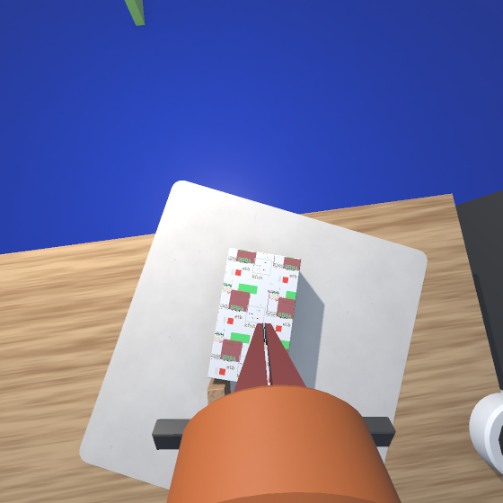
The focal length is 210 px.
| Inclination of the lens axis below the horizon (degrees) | 84 |
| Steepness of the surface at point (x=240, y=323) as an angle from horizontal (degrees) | 0 |
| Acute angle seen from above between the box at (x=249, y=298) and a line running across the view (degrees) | 81 |
